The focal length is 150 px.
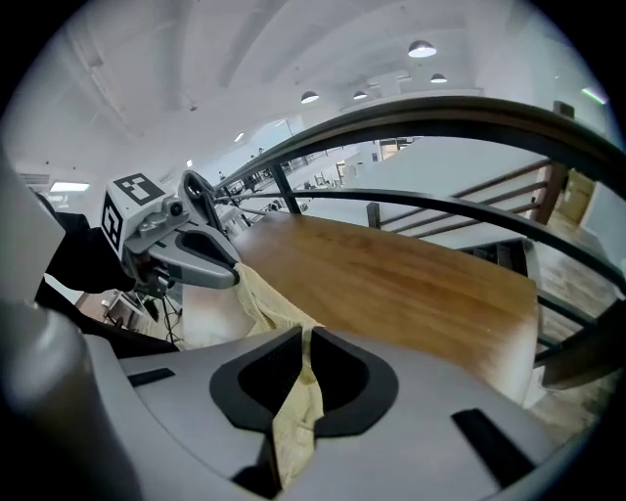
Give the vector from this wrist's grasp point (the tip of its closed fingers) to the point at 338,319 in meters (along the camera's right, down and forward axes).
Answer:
(0.056, 0.058, 0.131)

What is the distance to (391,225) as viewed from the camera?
194.3 centimetres

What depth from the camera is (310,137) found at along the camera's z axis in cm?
37.5

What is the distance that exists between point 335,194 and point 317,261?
292mm

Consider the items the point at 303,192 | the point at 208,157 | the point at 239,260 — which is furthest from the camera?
the point at 208,157

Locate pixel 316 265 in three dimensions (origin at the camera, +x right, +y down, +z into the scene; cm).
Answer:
(1.5, 2.6, 35.2)

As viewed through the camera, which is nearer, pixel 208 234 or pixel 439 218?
pixel 208 234

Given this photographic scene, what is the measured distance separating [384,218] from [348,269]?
2113 mm

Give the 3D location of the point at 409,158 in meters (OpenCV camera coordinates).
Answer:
(1.114, -1.089, 1.289)

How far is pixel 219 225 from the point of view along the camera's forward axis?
28.46 inches

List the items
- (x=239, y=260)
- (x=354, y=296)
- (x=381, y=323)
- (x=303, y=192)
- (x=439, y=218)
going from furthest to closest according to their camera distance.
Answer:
(x=439, y=218) → (x=303, y=192) → (x=354, y=296) → (x=381, y=323) → (x=239, y=260)

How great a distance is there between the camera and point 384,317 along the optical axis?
209 millimetres

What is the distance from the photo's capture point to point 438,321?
16.7cm

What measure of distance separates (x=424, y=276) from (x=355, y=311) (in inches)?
5.70

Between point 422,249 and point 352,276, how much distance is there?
0.16 metres

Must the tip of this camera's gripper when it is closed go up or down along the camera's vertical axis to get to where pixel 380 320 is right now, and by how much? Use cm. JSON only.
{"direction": "down", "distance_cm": 5.1}

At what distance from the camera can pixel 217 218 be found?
70.1cm

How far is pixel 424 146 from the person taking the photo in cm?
110.3

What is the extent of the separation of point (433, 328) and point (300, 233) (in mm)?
427

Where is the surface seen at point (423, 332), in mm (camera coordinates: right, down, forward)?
(165, 113, 168)

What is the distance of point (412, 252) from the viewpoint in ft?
0.90

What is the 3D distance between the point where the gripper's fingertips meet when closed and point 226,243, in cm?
14.8

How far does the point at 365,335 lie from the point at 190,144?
5685 millimetres

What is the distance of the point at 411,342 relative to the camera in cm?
16.6

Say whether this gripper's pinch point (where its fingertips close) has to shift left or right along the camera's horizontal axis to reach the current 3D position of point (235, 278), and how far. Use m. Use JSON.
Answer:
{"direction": "left", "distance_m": 0.076}

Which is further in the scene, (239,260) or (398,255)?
(398,255)

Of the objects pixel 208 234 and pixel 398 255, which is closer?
pixel 208 234
